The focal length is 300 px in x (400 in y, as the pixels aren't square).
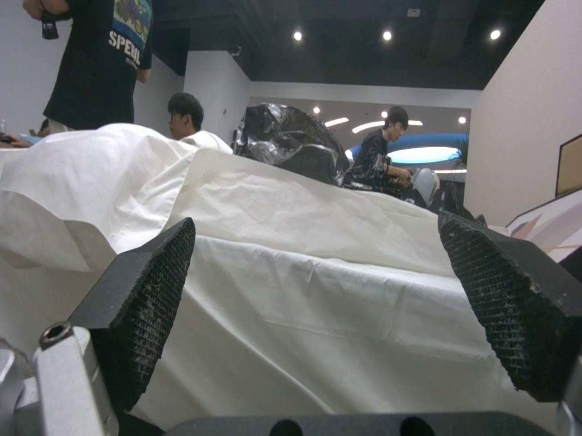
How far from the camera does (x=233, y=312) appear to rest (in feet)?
1.179

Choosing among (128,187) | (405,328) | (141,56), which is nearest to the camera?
(405,328)

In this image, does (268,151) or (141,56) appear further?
(141,56)

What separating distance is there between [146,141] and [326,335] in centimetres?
35.9

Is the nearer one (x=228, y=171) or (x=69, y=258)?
(x=69, y=258)

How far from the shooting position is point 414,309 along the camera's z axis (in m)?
0.300

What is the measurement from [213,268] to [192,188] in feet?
0.492

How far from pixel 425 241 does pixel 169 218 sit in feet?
1.768

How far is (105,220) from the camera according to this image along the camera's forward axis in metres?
0.369

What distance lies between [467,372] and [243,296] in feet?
0.798

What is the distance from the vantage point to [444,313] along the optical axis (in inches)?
11.41

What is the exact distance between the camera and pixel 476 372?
27.5cm

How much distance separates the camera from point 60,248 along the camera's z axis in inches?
12.88

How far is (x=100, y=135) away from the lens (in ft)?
1.434

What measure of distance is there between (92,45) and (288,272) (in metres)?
1.207

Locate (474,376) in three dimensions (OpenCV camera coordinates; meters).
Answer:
(0.172, 0.113, 0.275)

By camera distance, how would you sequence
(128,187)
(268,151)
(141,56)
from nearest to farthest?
1. (128,187)
2. (268,151)
3. (141,56)

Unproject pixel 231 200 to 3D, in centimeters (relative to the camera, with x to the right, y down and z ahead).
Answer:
(-10.6, -2.2, 51.2)

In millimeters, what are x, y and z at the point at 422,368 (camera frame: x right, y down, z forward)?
(130, 113, 292)

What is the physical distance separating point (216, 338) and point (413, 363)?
0.226 metres

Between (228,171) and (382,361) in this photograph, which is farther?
(228,171)

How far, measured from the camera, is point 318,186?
0.613 meters

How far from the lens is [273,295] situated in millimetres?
348
